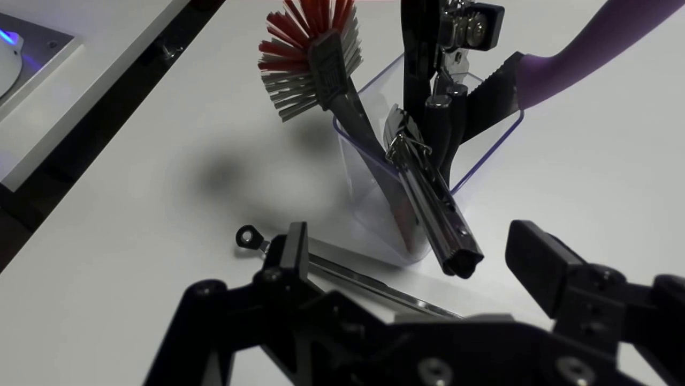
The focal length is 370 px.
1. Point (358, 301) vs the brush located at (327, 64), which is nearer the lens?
brush located at (327, 64)
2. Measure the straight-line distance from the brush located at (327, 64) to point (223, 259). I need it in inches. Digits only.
10.3
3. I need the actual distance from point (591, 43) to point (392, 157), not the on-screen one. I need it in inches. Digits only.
5.0
